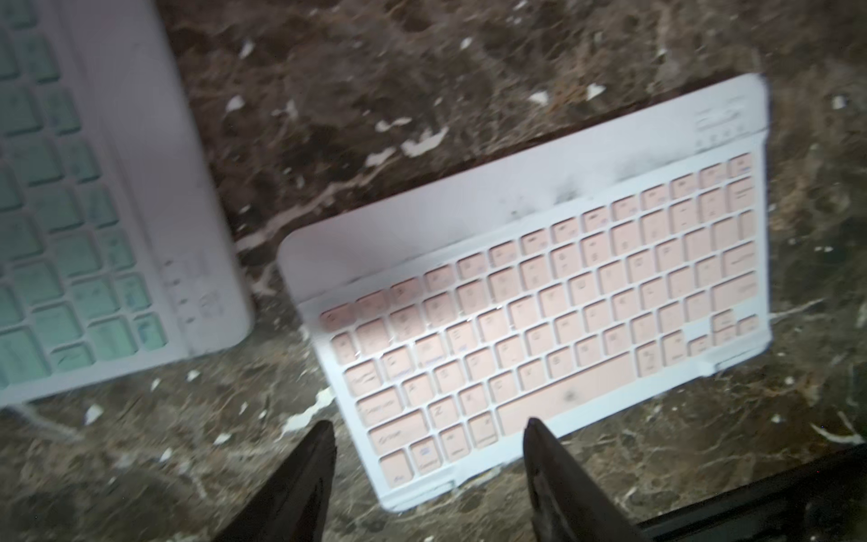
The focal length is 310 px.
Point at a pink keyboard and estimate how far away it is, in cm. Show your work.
Position in the image: (492, 341)
Opposite edges: (355, 401), (756, 232)
Apparent size = sqrt((756 - 355)^2 + (401 - 232)^2) = 435 px
Physical size ≈ 24.1 cm
Depth = focal length * physical size / apparent size = 310 * 24.1 / 435 = 17.2 cm
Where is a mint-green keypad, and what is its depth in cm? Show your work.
Position in the image: (109, 335)
Opposite edges: (104, 321), (118, 358)
Apparent size = sqrt((118 - 104)^2 + (358 - 321)^2) = 40 px
Physical size ≈ 1.6 cm
Depth = focal length * physical size / apparent size = 310 * 1.6 / 40 = 12.4 cm
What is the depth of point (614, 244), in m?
0.163
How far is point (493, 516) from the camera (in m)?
0.183
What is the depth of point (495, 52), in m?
0.136
